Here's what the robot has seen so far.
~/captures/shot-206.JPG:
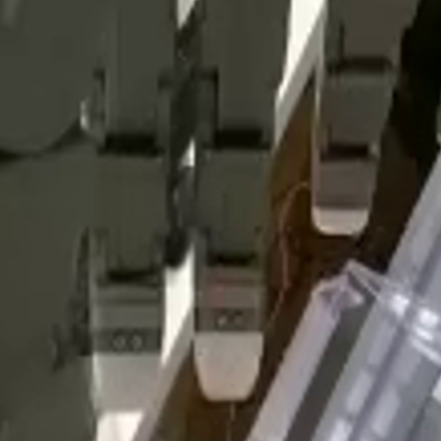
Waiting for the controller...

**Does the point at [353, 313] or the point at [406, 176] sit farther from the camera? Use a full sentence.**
Out of the point at [353, 313] and the point at [406, 176], the one further from the camera is the point at [406, 176].

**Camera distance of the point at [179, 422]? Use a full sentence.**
Seen from the camera, the point at [179, 422] lies at a depth of 5.6 feet.

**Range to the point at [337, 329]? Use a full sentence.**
The distance between the lens and the point at [337, 329] is 0.9 feet.

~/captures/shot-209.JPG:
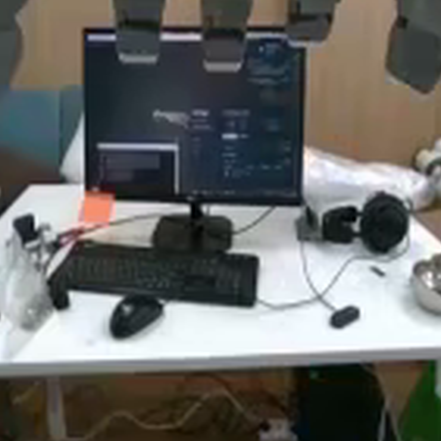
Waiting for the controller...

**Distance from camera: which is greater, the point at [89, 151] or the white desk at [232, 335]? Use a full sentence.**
Depth comparison of the point at [89, 151] and the white desk at [232, 335]: the farther is the point at [89, 151].

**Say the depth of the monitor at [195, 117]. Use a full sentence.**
The camera sees the monitor at [195, 117] at a depth of 3.4 feet.

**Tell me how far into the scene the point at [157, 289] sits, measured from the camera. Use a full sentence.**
The camera is separated from the point at [157, 289] by 2.9 feet.

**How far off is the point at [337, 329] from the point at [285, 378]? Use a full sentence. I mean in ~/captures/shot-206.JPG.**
distance from the point at [285, 378] to the point at [337, 329] is roughly 0.1 feet

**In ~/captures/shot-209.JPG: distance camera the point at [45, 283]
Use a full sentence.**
The z-distance from the camera to the point at [45, 283] is 2.8 feet.

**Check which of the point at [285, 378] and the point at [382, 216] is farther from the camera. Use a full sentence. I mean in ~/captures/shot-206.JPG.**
In terms of distance to the camera, between the point at [285, 378] and the point at [382, 216] the larger belongs to the point at [382, 216].

